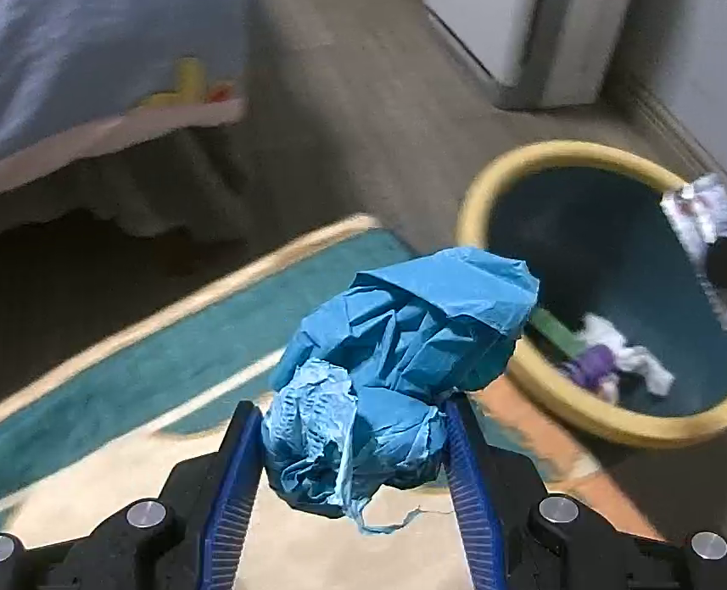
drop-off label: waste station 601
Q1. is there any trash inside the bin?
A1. yes, there are a few bits of trash at the bottom.

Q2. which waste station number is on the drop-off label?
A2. it's waste station 601.

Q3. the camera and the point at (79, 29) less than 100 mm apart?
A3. No.

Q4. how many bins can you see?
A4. there is one bin.

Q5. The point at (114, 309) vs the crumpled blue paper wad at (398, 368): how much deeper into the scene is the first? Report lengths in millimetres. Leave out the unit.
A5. 491

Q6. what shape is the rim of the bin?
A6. round

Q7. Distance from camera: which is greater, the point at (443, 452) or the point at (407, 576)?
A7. point at (407, 576)

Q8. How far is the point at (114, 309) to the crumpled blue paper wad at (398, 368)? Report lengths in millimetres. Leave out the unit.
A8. 586

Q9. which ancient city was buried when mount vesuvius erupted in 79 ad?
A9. pompeii

